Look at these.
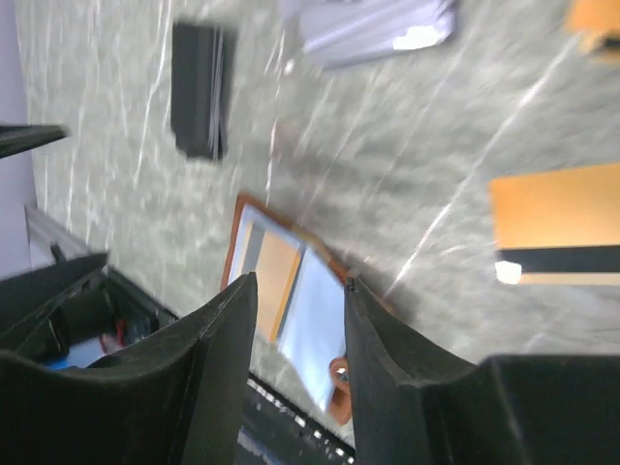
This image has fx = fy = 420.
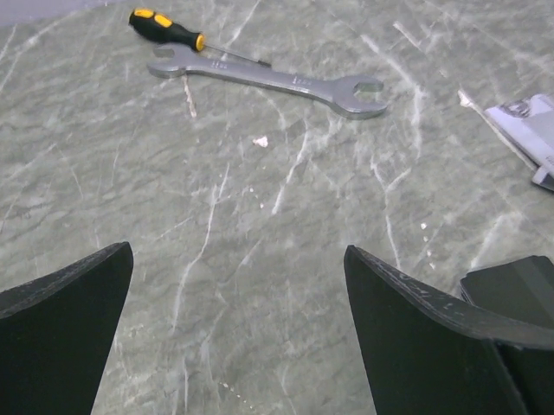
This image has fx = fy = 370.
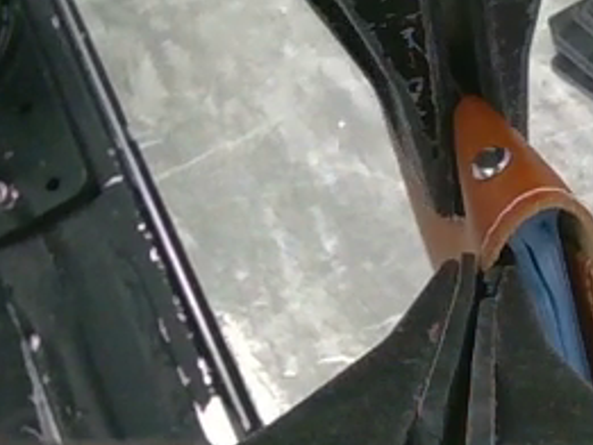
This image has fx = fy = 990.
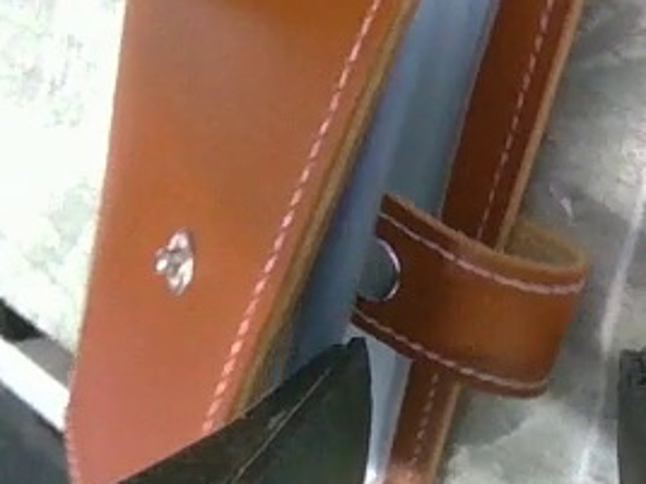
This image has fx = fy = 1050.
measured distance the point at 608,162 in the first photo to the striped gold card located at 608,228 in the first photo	0.029 meters
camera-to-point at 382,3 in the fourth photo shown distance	0.110 meters
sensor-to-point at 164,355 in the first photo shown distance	0.078 meters
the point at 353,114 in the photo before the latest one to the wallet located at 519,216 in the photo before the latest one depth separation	0.282 meters
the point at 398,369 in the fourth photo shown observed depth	0.165 meters
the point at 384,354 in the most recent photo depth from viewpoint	0.163 meters
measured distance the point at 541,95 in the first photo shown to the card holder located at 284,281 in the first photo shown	0.197 meters
